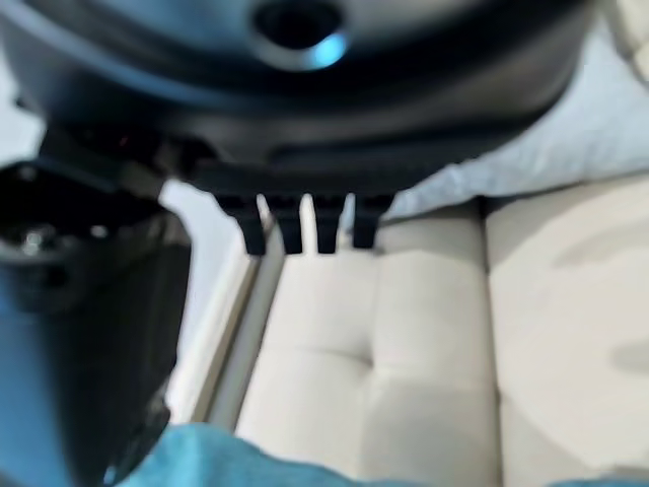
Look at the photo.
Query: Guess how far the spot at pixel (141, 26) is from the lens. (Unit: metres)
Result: Roughly 0.040 m.
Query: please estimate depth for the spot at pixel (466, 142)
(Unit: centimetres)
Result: Roughly 5.5 cm.
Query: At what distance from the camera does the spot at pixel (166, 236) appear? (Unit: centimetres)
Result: Roughly 6.5 cm.
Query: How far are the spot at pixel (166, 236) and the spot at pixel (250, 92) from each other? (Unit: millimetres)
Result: Roughly 36 mm.
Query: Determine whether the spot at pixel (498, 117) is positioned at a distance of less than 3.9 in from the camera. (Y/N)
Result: Y.
